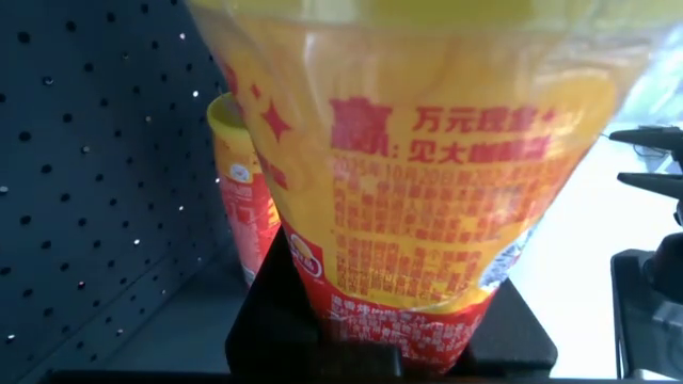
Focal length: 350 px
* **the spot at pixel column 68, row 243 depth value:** 9.6 inches
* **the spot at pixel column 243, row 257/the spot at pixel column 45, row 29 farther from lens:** the spot at pixel column 243, row 257
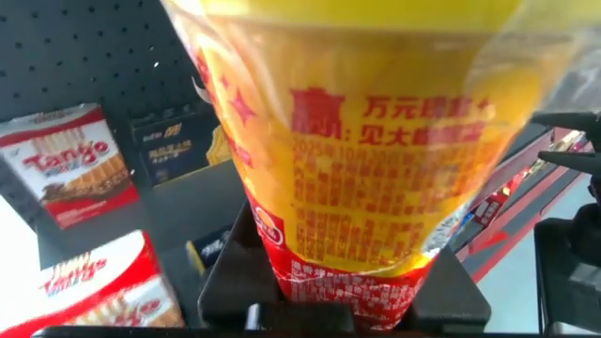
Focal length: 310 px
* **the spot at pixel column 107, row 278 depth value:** 8.1 inches
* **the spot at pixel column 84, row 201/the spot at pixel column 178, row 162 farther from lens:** the spot at pixel column 178, row 162
